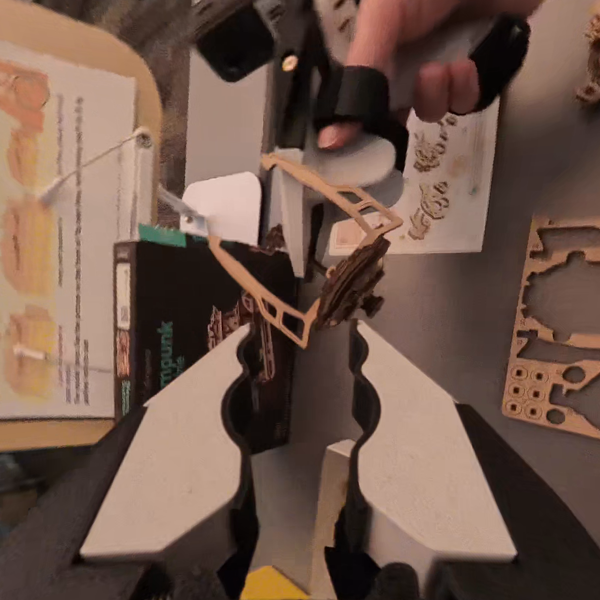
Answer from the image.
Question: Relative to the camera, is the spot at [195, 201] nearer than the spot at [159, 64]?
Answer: Yes

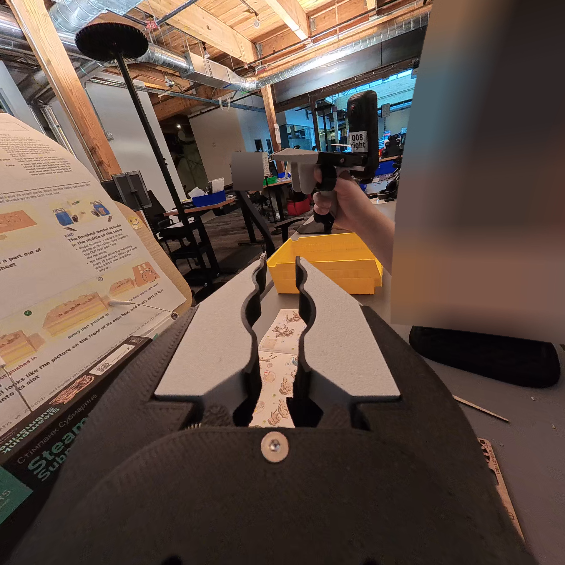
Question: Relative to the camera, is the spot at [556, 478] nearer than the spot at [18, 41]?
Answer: Yes

